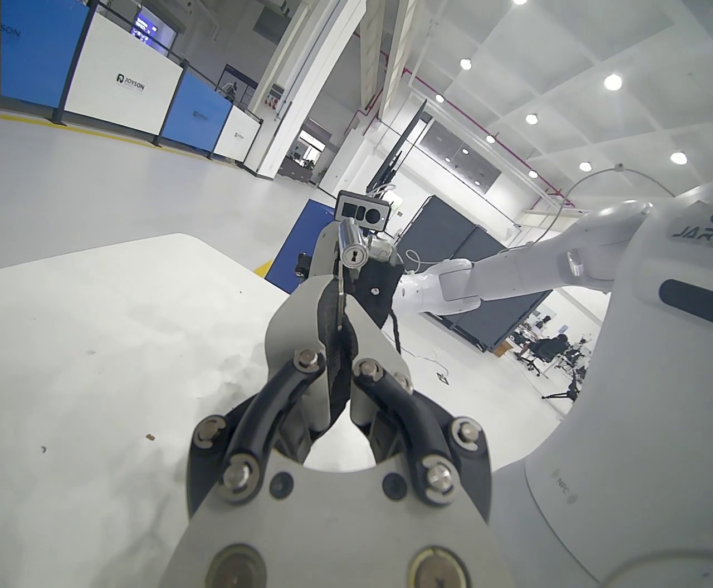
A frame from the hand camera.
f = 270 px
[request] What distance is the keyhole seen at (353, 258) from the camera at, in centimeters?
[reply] Depth: 17.8 cm.
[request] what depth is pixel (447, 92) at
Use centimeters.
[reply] Pixel (447, 92) sits about 590.9 cm away.
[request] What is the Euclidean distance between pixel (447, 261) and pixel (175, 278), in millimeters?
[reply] It comes to 566 mm.
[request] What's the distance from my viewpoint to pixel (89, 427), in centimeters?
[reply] It's 24.9 cm away.
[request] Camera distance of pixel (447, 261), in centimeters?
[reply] Roughly 56.3 cm.
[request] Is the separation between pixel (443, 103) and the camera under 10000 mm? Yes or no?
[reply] Yes.
